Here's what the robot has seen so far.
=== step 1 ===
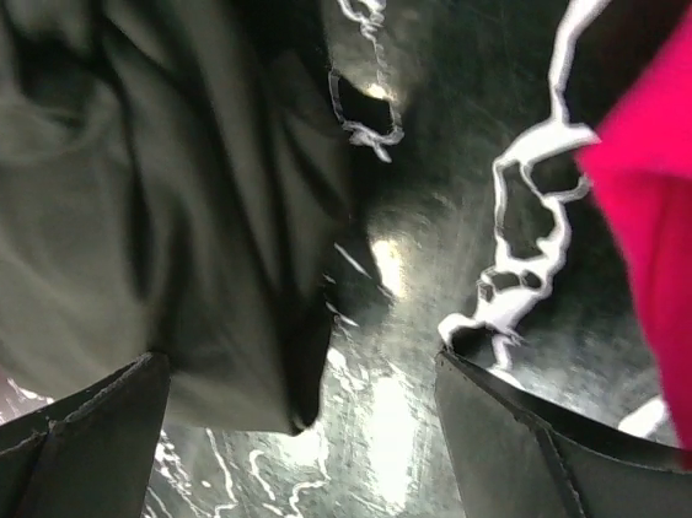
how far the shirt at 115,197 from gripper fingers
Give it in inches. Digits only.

3

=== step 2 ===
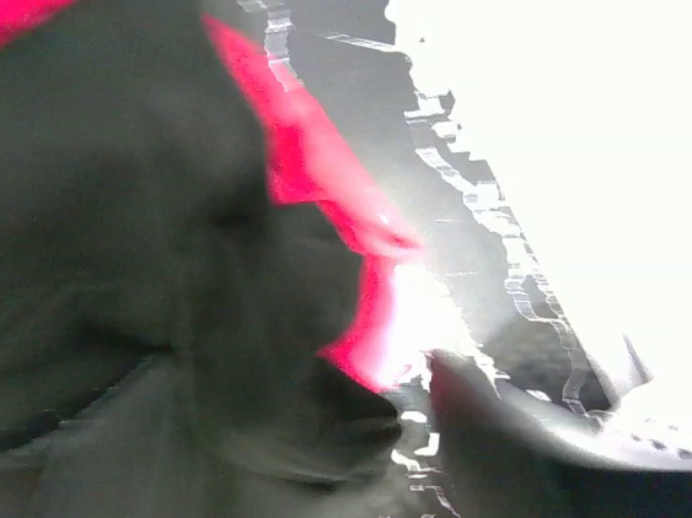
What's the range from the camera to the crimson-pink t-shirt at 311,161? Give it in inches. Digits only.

8

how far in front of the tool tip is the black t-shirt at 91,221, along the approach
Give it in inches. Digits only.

2

